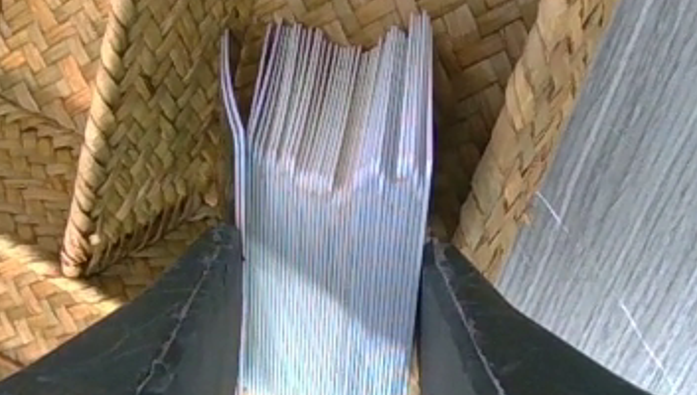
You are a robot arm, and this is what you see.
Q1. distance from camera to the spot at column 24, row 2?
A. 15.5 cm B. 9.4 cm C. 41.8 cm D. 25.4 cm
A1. D.

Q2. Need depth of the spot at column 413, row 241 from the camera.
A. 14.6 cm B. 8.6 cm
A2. A.

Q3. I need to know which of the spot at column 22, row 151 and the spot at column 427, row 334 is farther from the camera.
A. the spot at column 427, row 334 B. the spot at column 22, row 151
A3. B.

